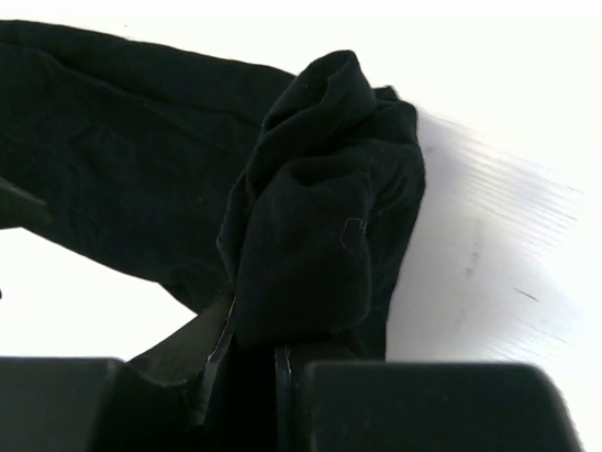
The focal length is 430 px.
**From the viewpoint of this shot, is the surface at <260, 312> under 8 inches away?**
yes

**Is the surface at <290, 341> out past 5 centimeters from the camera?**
yes

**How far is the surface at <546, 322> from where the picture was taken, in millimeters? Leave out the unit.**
238

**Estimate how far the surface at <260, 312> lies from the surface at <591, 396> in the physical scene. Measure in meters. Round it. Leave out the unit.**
0.22

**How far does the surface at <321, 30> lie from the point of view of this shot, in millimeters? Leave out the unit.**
279

